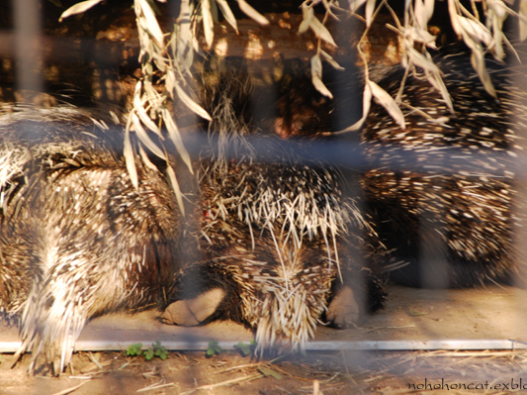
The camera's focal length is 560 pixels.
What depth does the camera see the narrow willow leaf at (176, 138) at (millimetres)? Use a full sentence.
Relative to the camera, the narrow willow leaf at (176, 138) sits at a depth of 601 mm.
